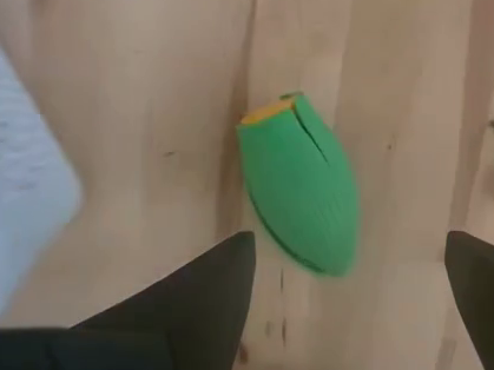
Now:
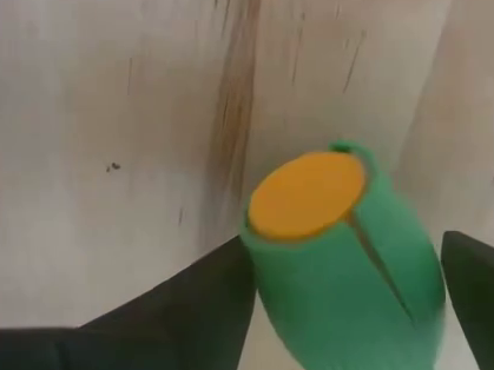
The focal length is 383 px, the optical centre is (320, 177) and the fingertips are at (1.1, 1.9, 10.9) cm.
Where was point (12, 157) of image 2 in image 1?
[113, 151]
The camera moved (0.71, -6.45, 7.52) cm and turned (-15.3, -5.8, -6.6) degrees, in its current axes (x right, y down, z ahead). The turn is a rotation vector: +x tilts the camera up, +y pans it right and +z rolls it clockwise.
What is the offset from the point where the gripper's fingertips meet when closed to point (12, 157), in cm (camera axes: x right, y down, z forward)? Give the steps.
Same point in image 1: (113, 151)
Lens distortion: small
Without the rotation = (113, 151) rotated by (15.3, 5.8, 6.6) degrees = (160, 25)
Disparity in x = 160 - 12 = 148 px
Pixels from centre = 160 - 320 = -160 px
Depth = (focal length * move right - pixels from centre * move ahead) / disparity = (383 * 0.71 - (-160) * 7.52) / 148 = (271.93 - (-1203.2)) / 148 = 1475.13 / 148 = 10.0 cm
Right of the camera = (x - centre x) * depth / focal length = (12 - 320) * 10.0 / 383 = -8.0 cm
Down from the camera = (y - centre y) * depth / focal length = (157 - 177) * 10.0 / 383 = -0.5 cm
From the fingertips = (right, down, depth) - fingertips = (-8.0, -0.5, 10.0) - (1.1, 1.9, 10.9) = (-9.1, -2.4, -0.9) cm
Would closing now pinch that exact spot? no
